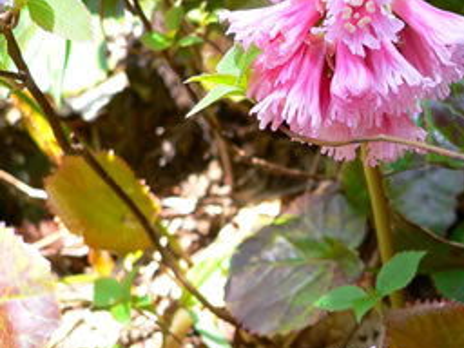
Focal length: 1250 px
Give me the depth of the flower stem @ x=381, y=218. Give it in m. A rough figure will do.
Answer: Around 0.29 m
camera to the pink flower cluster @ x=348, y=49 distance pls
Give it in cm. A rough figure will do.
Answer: Around 24 cm
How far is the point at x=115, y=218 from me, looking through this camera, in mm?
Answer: Around 332 mm
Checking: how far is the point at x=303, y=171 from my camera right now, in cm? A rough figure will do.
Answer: Around 37 cm
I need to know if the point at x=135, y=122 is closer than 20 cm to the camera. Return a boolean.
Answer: False
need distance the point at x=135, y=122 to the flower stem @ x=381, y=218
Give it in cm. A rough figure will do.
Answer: Around 13 cm
